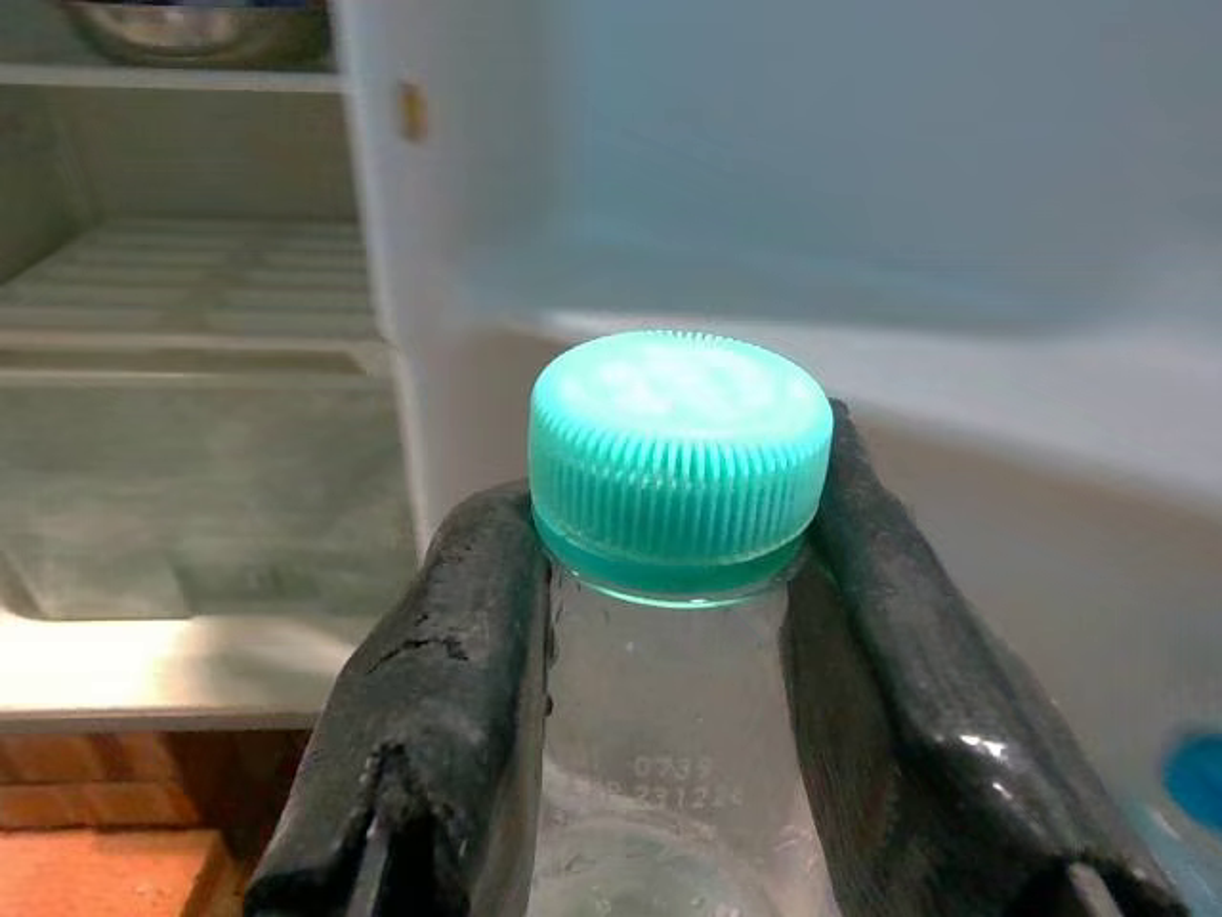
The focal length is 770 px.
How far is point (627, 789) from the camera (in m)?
0.100
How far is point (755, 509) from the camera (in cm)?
6.9
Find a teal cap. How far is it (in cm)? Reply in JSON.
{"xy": [680, 444], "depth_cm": 6.8}
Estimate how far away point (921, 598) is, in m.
0.064
